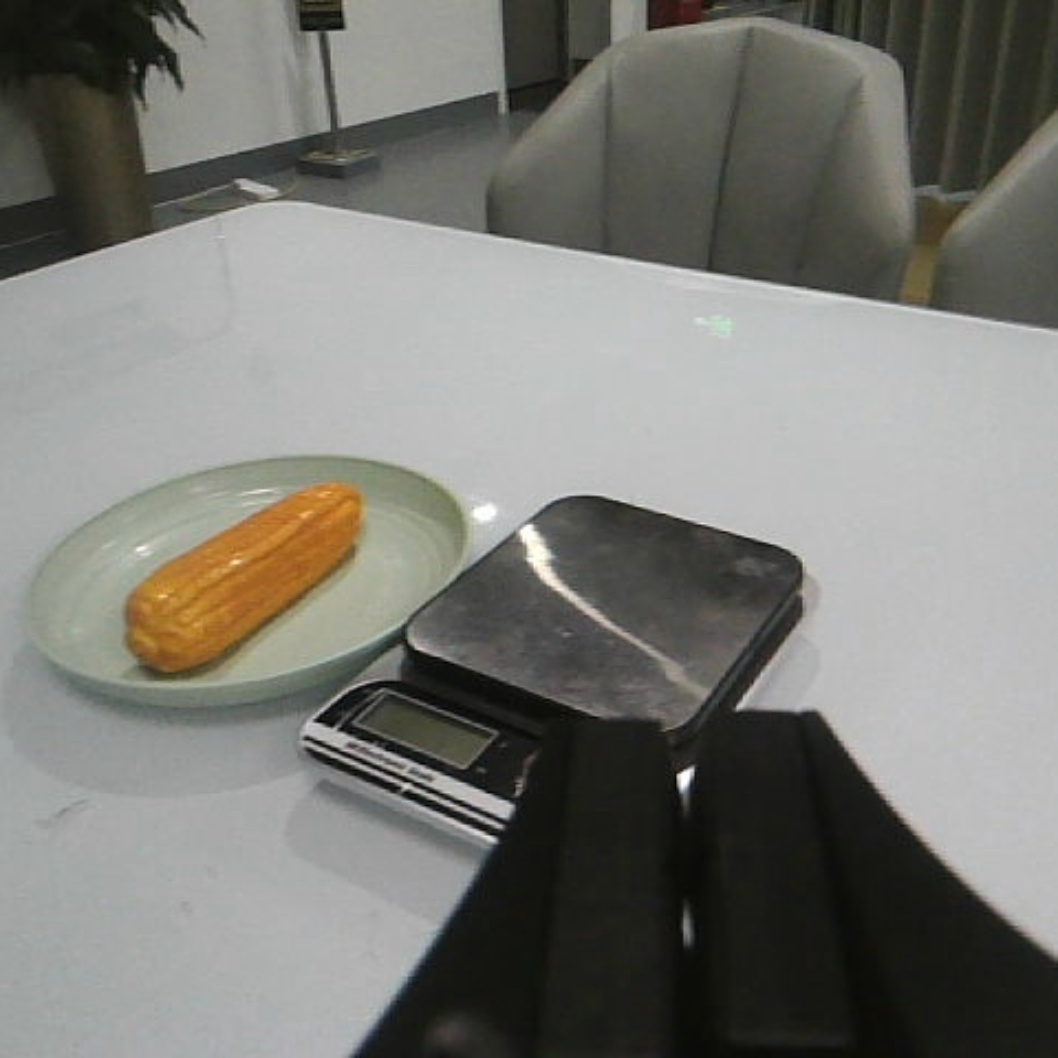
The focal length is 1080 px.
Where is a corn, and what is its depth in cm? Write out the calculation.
Pixel: (221, 589)
Edge pixels: (129, 647), (360, 509)
Span in the image = sqrt((360 - 129)^2 + (647 - 509)^2) = 269 px
Real span: about 12.4 cm
Depth = focal length * real span / span in the image = 1080 * 12.4 / 269 = 49.8 cm
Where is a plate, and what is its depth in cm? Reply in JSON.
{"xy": [413, 545], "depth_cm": 55.5}
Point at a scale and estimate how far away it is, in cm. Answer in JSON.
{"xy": [609, 611], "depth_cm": 45.7}
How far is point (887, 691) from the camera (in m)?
0.472
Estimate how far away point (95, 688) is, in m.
0.449
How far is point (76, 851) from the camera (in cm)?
39.6
